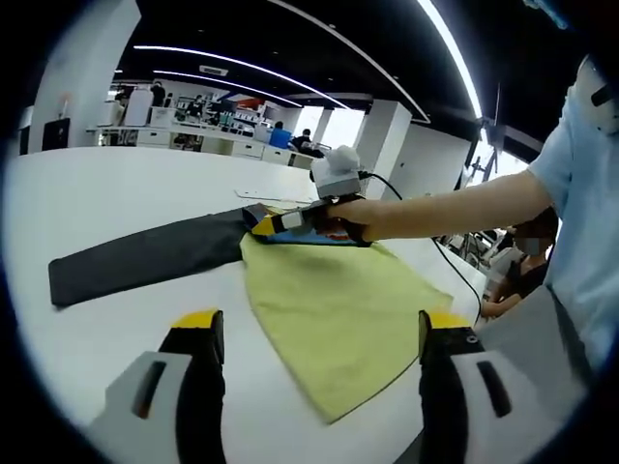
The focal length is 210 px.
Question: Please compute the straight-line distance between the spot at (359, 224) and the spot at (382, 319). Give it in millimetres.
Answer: Approximately 143 millimetres.

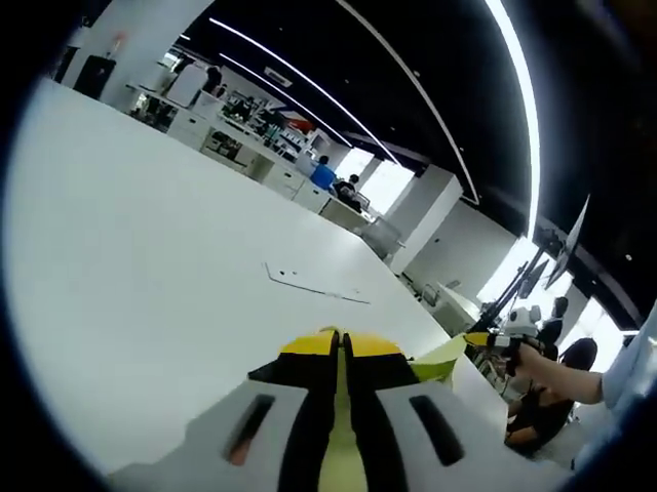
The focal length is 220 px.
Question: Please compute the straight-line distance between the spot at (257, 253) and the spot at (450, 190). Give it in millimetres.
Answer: Approximately 4585 millimetres.

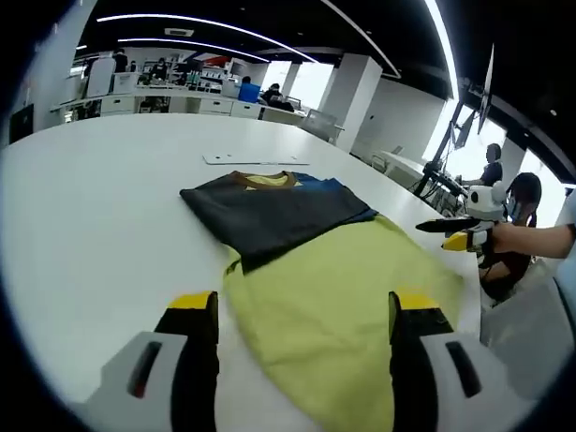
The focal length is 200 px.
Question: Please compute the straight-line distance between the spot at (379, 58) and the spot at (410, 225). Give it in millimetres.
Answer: Approximately 4587 millimetres.

